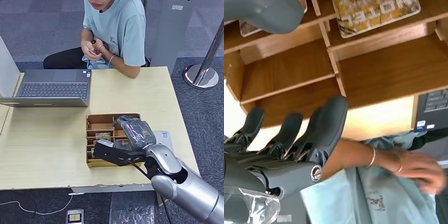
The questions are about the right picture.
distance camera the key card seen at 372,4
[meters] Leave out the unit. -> 0.174
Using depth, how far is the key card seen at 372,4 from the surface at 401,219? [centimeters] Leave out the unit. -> 53.1
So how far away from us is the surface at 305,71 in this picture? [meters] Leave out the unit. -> 0.220
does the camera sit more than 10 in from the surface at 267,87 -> no
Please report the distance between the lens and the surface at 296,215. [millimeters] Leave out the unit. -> 996
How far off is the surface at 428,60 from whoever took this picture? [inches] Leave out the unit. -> 9.1
